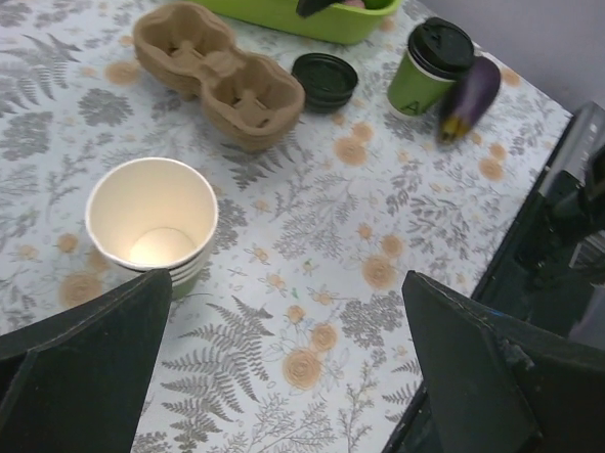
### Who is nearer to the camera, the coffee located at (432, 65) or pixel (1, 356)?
pixel (1, 356)

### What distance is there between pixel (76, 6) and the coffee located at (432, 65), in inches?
approx. 19.0 in

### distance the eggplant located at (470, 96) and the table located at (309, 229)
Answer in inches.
approx. 11.9 in

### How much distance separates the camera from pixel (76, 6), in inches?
approx. 21.2 in

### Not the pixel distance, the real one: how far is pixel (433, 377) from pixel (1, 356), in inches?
approx. 4.3 in

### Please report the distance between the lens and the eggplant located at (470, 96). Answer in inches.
approx. 22.2 in

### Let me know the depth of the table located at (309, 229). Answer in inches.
approx. 19.1 in

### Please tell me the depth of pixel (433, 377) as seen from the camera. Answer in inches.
approx. 4.7 in

